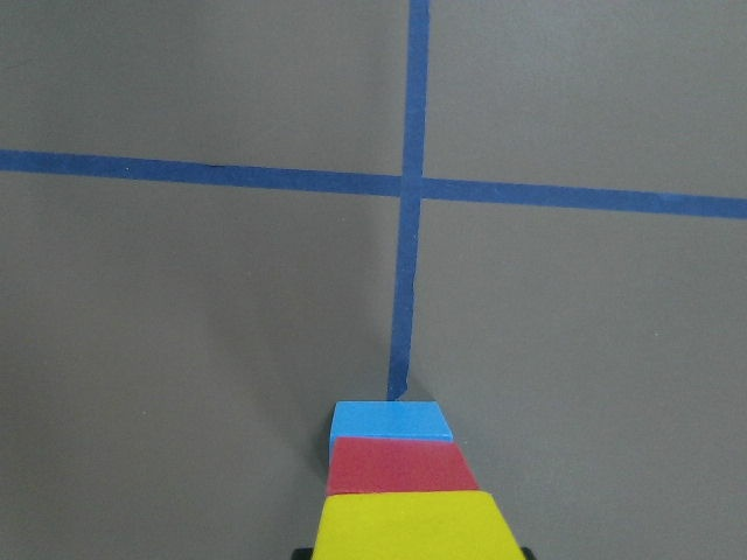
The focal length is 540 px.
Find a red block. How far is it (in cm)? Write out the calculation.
Location: (369, 466)
Edge pixels: (331, 466), (465, 461)
Size in the image = sqrt((465 - 331)^2 + (466 - 461)^2) = 134 px
Physical size ≈ 4.8 cm
Depth = focal length * physical size / size in the image = 540 * 4.8 / 134 = 19.3 cm
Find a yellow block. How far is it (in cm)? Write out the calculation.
Location: (403, 525)
Edge pixels: (320, 525), (507, 525)
Size in the image = 507 - 320 = 187 px
Physical size ≈ 5.1 cm
Depth = focal length * physical size / size in the image = 540 * 5.1 / 187 = 14.7 cm
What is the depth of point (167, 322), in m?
0.263
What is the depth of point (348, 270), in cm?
26.3
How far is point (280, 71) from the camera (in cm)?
25.7
